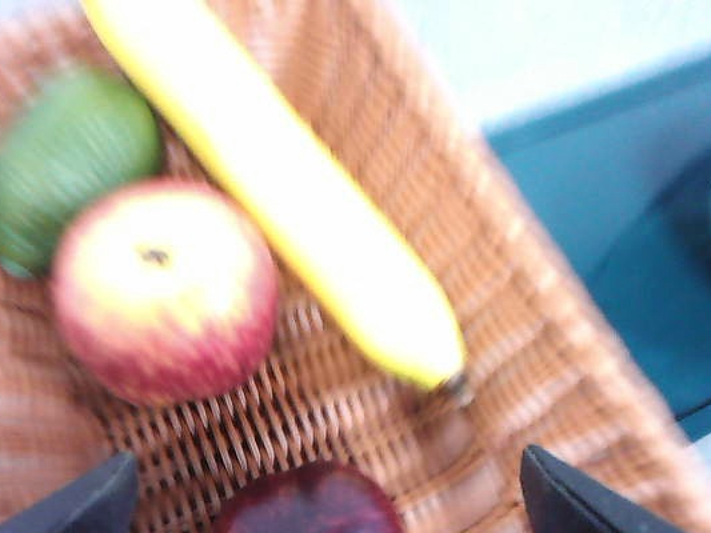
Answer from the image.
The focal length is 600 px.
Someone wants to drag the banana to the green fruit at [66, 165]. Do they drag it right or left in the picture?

left

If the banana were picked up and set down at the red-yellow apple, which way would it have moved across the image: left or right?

left

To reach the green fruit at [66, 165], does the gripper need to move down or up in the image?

up

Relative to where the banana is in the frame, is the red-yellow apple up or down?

down

